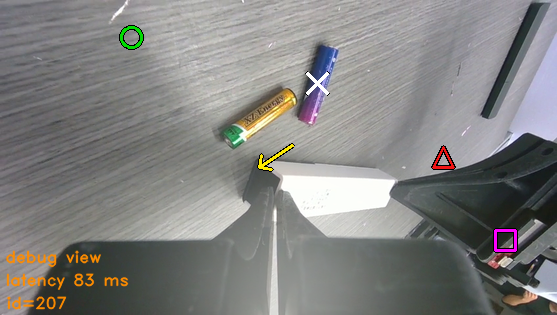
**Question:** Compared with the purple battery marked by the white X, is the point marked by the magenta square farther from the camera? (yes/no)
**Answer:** yes

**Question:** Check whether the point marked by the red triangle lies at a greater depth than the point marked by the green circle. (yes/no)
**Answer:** yes

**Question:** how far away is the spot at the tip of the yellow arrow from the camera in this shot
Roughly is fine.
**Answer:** The depth of the spot at the tip of the yellow arrow is 159 mm.

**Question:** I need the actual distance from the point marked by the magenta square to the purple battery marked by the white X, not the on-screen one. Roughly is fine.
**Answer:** The purple battery marked by the white X lies at a distance from the point marked by the magenta square of about 187 mm.

